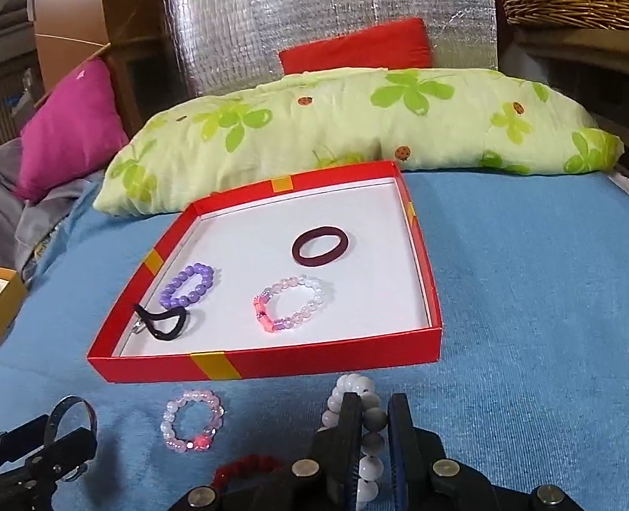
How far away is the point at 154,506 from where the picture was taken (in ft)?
0.478

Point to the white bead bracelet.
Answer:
(372, 468)

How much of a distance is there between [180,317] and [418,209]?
249 mm

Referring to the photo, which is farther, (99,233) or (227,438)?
(99,233)

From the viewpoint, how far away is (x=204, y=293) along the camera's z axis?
0.960ft

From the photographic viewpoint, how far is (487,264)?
250 millimetres

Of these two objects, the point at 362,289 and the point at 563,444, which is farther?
the point at 362,289

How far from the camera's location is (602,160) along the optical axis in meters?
0.354

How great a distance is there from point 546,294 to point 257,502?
0.789ft

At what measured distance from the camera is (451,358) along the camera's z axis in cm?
18.6

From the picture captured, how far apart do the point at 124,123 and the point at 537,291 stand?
107.8cm

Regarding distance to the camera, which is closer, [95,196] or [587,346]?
[587,346]

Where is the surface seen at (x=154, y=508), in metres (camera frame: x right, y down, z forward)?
(-0.105, 0.142, 0.145)

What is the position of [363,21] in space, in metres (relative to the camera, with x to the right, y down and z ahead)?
(0.106, -0.691, 0.814)

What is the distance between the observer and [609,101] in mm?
641

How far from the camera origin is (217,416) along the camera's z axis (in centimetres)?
18.5

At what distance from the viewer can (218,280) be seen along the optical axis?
0.304m

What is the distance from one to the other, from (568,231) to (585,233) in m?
0.019
